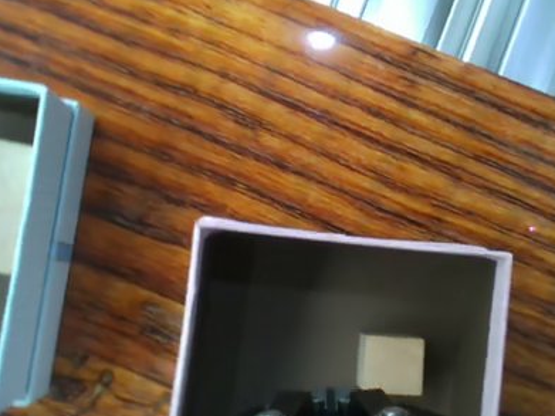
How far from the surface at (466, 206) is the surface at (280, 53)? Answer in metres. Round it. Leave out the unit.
0.14

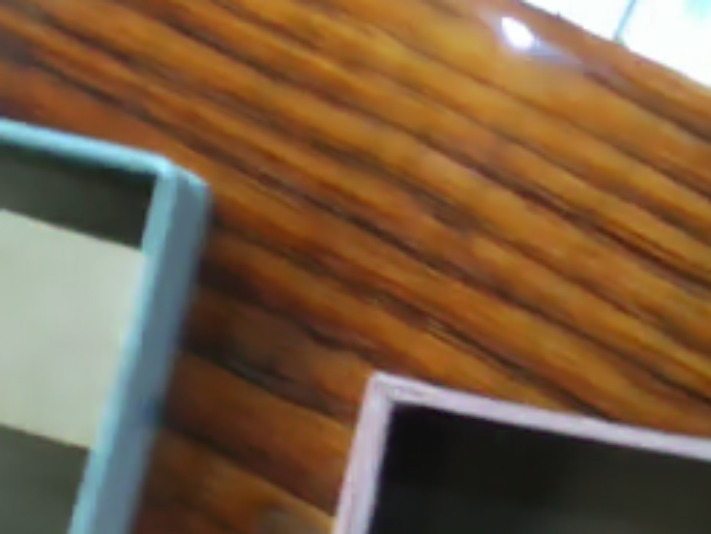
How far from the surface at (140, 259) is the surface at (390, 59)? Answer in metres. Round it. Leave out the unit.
0.12

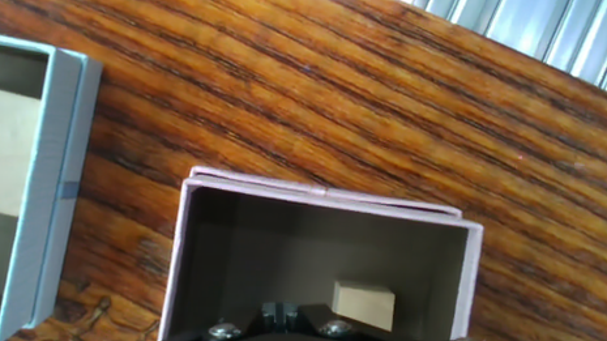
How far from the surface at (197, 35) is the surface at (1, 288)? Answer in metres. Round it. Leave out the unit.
0.19

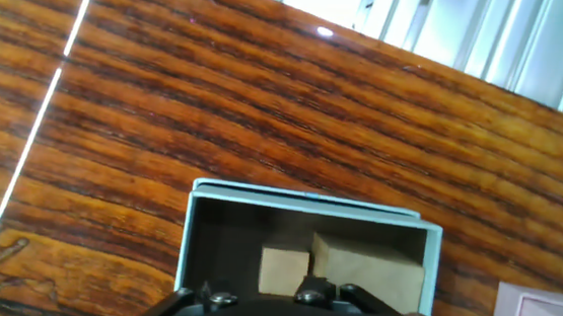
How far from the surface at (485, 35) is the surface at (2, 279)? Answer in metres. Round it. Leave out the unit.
0.39

